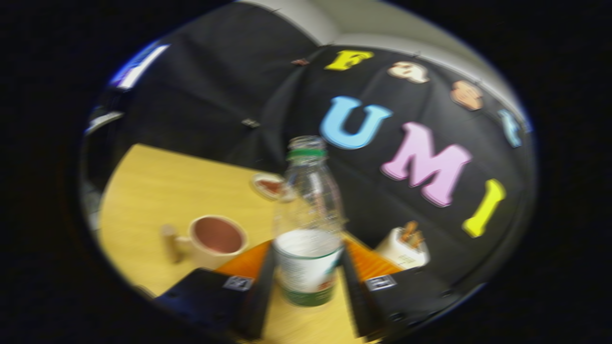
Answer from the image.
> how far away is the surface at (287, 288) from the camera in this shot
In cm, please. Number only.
11.2
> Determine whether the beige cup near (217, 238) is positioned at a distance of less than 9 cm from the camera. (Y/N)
N
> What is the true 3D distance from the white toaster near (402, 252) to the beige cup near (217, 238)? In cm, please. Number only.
34.7
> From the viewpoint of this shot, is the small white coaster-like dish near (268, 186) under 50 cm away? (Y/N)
N
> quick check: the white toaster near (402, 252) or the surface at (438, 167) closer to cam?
white toaster near (402, 252)
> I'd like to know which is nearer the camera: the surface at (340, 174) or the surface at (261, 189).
surface at (261, 189)
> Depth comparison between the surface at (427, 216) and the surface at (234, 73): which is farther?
surface at (234, 73)
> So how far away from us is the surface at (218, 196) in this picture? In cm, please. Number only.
44.7
